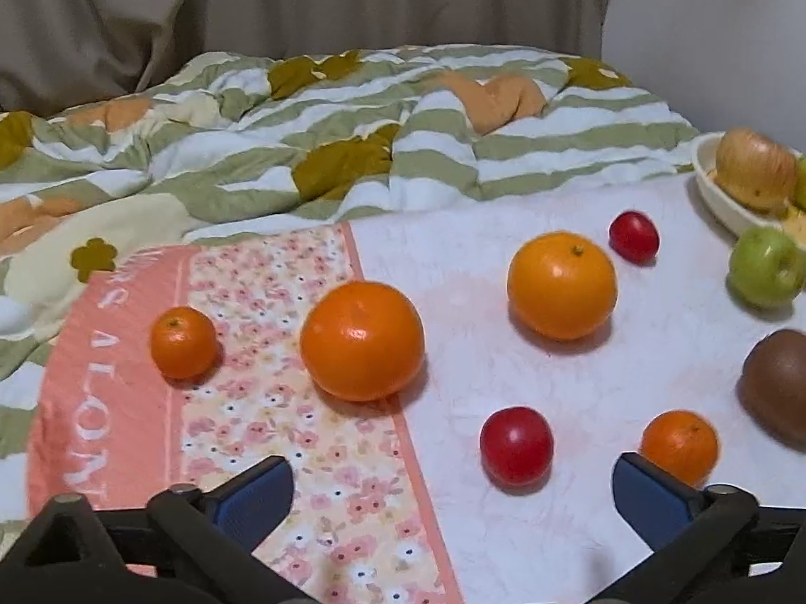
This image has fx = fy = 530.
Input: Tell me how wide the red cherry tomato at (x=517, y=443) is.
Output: 3.0 cm
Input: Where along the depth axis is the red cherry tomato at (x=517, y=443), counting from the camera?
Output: 21.1 cm
